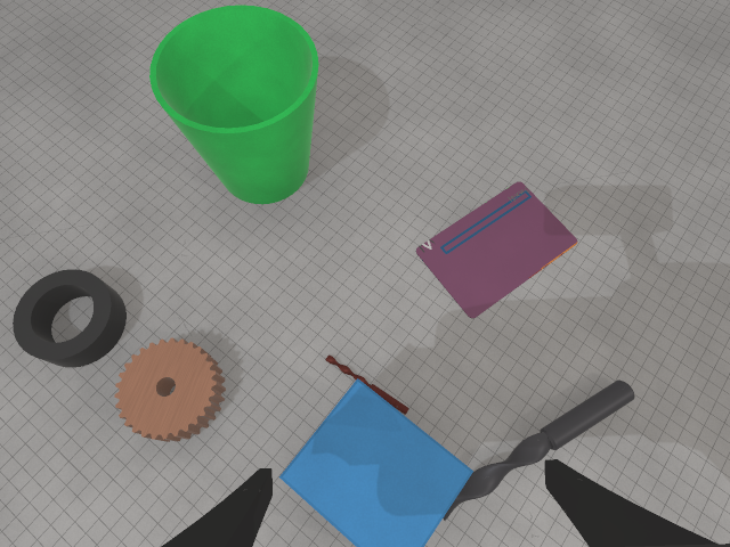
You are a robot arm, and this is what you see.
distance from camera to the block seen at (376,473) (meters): 0.194
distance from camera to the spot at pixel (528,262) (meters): 0.295
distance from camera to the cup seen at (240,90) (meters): 0.296
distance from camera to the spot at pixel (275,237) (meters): 0.299
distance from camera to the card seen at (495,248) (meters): 0.298
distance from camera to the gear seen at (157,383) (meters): 0.246
